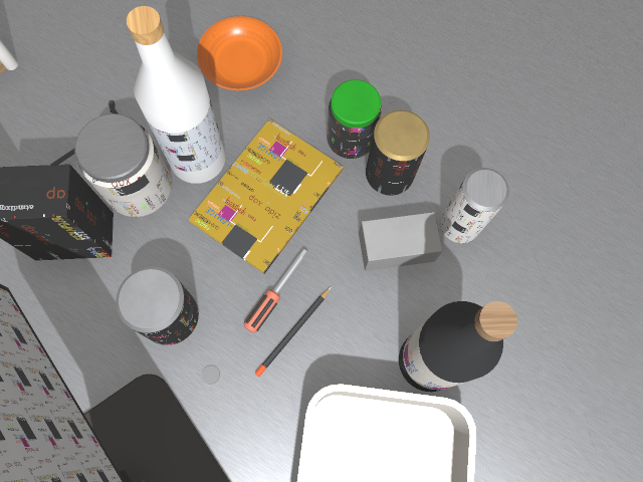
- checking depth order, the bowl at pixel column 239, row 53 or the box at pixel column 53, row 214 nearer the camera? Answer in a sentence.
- The closer one is the box.
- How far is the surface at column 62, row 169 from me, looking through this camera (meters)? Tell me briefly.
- Close to 0.683m.
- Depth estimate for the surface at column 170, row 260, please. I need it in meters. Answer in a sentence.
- That's 0.823m.
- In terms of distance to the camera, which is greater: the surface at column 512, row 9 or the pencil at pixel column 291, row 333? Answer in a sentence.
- The more distant is the surface at column 512, row 9.
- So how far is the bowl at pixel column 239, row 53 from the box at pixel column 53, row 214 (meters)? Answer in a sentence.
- It's about 0.376m.
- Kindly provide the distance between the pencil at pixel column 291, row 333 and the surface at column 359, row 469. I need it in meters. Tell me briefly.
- About 0.179m, straight-line.
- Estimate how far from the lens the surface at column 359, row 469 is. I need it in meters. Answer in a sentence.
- It's about 0.752m away.
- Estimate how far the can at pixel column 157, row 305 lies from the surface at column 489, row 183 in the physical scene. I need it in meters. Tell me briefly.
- Approximately 0.393m.
